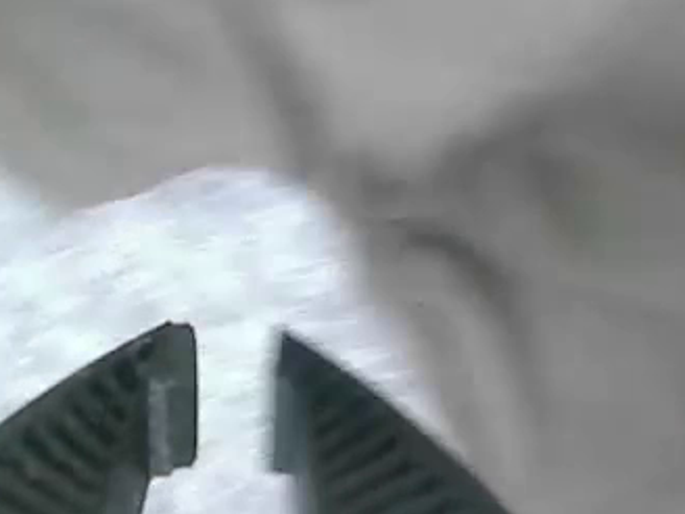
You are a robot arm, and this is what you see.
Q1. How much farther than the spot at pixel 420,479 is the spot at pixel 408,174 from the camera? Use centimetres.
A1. 7.4 centimeters

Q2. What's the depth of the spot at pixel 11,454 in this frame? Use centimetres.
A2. 10.1 centimeters

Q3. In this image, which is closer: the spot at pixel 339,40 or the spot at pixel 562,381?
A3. The spot at pixel 339,40

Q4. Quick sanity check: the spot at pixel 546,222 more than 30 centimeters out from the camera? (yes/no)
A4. No

